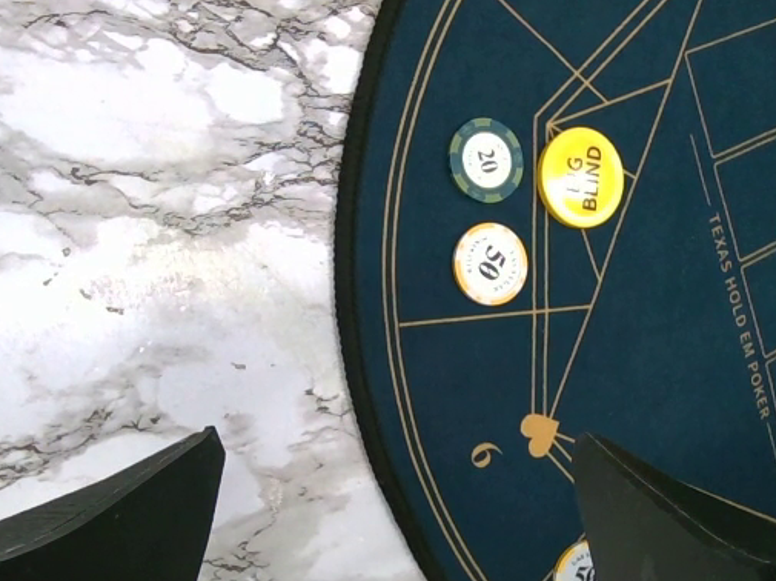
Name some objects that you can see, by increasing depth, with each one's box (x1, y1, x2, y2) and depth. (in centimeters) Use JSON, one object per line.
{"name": "green poker chip", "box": [449, 117, 524, 203], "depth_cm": 29.1}
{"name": "yellow big blind button", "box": [538, 128, 625, 229], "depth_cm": 30.8}

